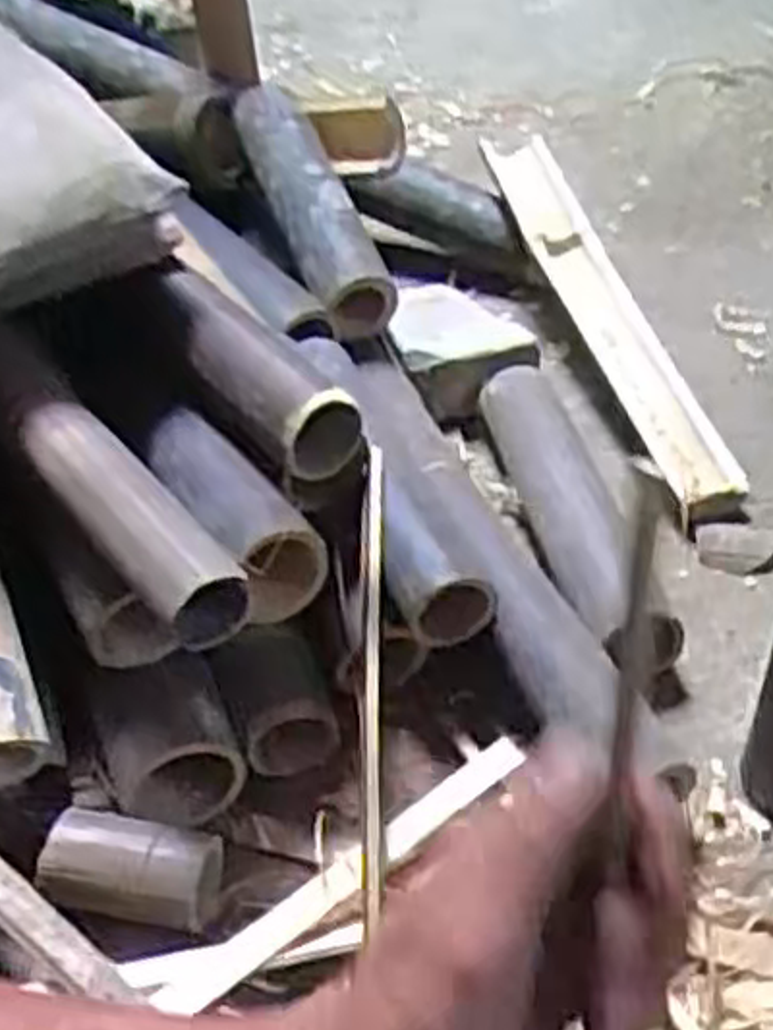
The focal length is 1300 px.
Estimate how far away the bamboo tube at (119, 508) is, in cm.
72.5
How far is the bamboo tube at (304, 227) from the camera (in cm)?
109.2
